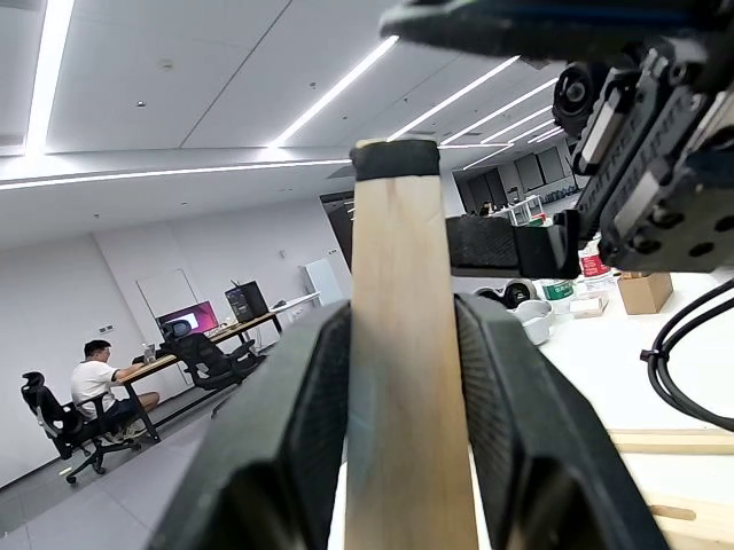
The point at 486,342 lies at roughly 7 centimetres from the camera.
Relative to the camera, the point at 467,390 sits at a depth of 8 centimetres.
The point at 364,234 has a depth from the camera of 10 centimetres.
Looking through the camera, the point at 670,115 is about 11 centimetres away.
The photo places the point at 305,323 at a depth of 8 centimetres.
